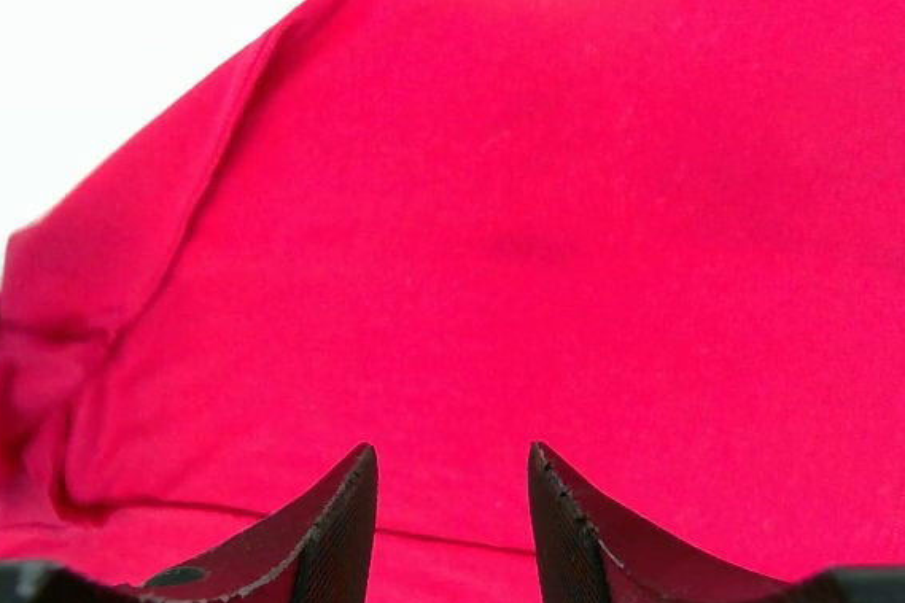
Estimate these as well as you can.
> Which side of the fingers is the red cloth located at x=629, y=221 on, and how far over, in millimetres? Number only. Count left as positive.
-61
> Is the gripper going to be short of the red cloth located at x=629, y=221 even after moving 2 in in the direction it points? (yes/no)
Yes.
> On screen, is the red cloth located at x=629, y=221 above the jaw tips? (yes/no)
Yes.
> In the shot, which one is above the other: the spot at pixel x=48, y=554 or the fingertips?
The fingertips.
